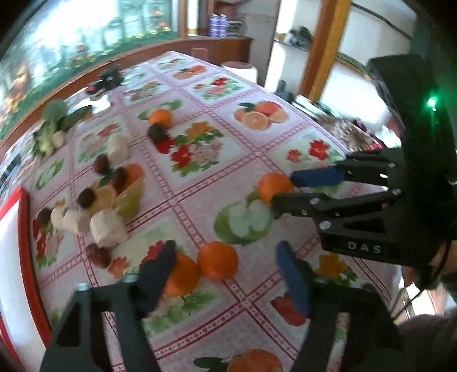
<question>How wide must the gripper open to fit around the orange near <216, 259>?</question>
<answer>3.2 centimeters</answer>
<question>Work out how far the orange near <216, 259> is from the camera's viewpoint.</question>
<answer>12.8 centimeters</answer>
